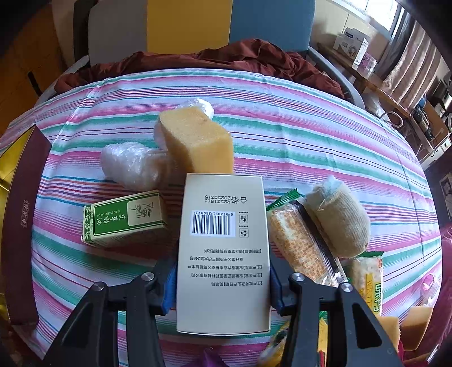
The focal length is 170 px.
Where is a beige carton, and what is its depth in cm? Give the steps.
Position in the image: (223, 242)
Edges: (178, 254), (269, 254)
Size in the image = 269 - 178 = 91 px
True size ~ 4.9 cm
Distance from the camera = focal length * true size / size in the image = 170 * 4.9 / 91 = 9.2 cm
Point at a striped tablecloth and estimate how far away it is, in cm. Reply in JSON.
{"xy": [310, 135], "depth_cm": 20.9}
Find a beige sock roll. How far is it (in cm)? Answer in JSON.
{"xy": [339, 217], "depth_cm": 11.7}
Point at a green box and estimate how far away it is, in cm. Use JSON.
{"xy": [124, 217], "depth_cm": 11.2}
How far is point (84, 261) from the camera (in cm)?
11.7
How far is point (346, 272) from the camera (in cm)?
13.1
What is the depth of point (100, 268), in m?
0.118
